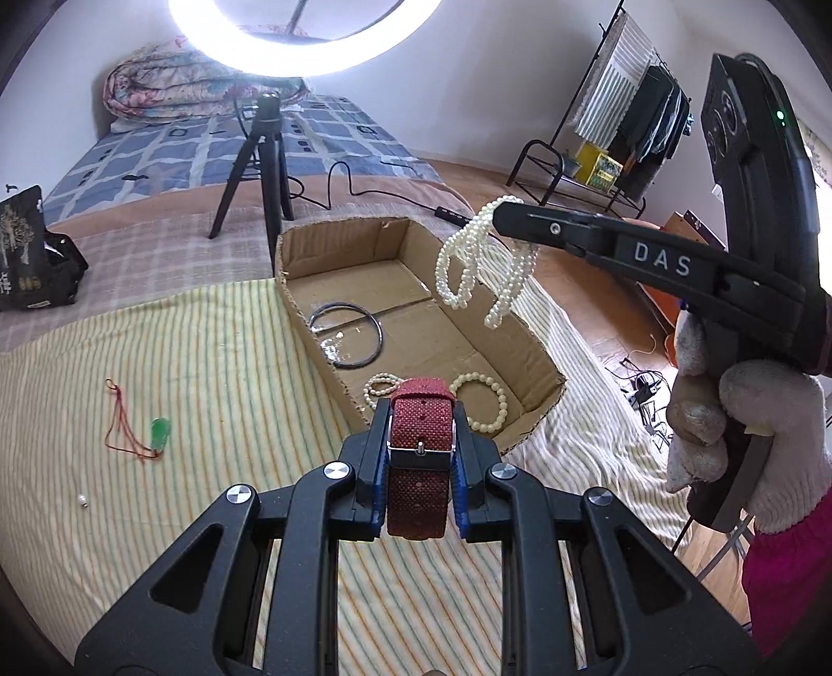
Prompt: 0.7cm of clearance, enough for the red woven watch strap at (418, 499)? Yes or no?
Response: no

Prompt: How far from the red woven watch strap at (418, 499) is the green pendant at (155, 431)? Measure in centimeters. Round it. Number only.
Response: 22

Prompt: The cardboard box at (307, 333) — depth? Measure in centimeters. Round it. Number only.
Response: 22

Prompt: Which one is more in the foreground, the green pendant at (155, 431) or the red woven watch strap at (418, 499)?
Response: red woven watch strap

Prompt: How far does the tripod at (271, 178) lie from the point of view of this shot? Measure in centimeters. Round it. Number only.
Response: 28

